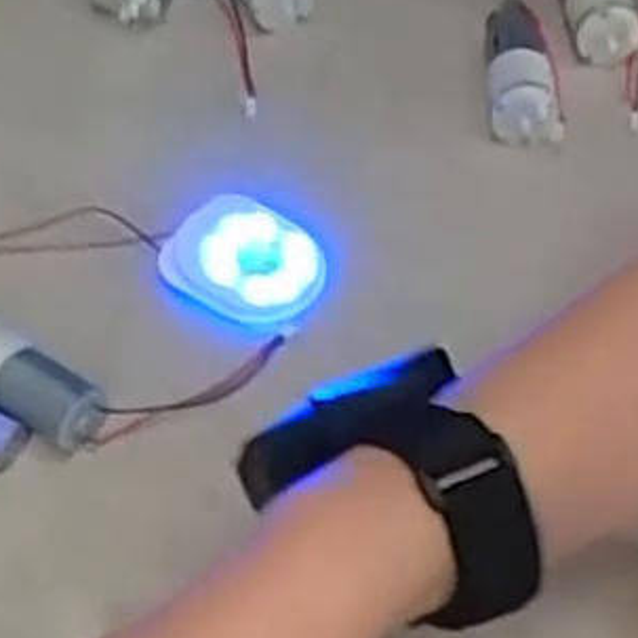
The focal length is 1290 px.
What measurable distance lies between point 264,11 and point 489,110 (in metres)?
0.11

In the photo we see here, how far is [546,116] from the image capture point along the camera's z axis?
0.51 meters

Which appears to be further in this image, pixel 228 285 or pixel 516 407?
pixel 228 285

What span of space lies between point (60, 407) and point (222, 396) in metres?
0.06

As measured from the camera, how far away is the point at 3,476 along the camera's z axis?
44.0 cm

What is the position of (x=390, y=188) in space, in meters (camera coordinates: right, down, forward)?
(0.030, -0.053, 0.533)

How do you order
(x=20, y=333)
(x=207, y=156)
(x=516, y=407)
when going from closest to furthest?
(x=516, y=407), (x=20, y=333), (x=207, y=156)

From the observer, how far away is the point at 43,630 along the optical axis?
0.41m

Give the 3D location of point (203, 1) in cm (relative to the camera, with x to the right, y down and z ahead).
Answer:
(-4.9, -13.5, 57.6)

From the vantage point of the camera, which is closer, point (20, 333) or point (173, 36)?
point (20, 333)

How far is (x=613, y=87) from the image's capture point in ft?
1.81

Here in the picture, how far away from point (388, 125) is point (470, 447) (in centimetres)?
22.9

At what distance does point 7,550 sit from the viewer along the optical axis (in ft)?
1.39

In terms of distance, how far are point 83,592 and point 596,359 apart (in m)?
0.18

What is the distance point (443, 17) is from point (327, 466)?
28.7 cm

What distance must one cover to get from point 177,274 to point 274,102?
9.5 cm

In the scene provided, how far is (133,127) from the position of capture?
54.6 cm

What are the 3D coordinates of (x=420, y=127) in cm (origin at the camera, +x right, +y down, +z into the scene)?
(4.1, -7.7, 52.8)

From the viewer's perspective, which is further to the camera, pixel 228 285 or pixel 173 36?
pixel 173 36

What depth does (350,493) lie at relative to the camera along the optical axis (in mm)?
326

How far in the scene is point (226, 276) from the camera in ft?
1.56

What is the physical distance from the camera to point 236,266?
1.573 ft

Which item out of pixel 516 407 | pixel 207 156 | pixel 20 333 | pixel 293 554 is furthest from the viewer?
pixel 207 156
